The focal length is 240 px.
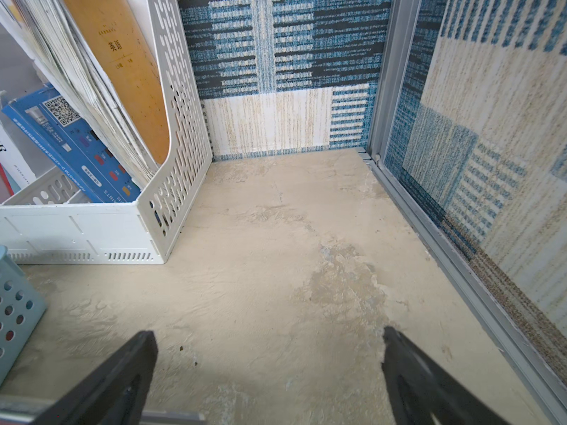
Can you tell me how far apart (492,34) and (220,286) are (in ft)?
1.299

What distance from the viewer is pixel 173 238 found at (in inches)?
12.46

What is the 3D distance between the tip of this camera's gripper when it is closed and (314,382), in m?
0.137

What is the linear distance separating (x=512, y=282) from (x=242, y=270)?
0.304 meters

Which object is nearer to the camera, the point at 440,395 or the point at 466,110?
the point at 440,395

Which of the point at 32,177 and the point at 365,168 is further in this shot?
the point at 365,168

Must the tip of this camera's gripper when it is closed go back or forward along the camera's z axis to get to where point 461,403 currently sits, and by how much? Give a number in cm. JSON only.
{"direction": "back", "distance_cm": 3.1}

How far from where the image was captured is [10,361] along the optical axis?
206mm

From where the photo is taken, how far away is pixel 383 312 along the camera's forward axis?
245 millimetres

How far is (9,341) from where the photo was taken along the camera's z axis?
8.12 inches

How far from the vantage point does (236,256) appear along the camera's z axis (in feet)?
0.991

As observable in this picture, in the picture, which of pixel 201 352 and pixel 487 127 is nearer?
pixel 201 352

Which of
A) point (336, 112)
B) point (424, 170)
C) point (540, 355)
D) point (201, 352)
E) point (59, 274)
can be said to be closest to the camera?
point (201, 352)

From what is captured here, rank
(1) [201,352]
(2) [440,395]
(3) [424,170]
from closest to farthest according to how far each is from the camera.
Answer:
(2) [440,395]
(1) [201,352]
(3) [424,170]

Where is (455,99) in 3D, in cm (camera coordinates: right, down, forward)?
(22.8, -14.0, 33.2)

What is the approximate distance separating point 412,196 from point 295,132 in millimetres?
257

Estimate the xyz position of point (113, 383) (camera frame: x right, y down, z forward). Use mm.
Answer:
(-52, 49, 70)

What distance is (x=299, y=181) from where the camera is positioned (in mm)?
423

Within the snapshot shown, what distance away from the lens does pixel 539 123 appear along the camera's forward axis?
0.787ft

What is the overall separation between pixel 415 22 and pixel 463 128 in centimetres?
19.4

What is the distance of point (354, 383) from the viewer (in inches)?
7.90

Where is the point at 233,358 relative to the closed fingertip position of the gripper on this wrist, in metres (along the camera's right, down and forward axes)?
(-0.040, 0.074, 0.120)

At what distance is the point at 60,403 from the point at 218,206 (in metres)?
0.329

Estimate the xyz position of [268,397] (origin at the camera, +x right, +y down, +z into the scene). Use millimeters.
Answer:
(-13, 140, 193)

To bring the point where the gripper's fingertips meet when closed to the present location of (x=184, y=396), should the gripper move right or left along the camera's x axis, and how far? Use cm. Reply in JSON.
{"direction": "left", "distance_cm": 7.7}

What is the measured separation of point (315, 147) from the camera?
53.8cm

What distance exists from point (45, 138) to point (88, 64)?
8.4 centimetres
